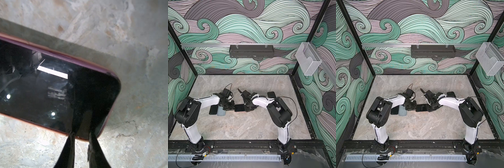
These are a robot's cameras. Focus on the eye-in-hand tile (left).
**quick one: wrist camera frame, up or down for the fingers to point at the black-screened phone near (30, 87)**
Up

**The black-screened phone near (30, 87), left or right of the fingertips, and how much? Roughly is fine.**
Left: 2 inches

**How far away from the viewer does the black-screened phone near (30, 87) sit? Roughly is fine.**
Around 3 inches

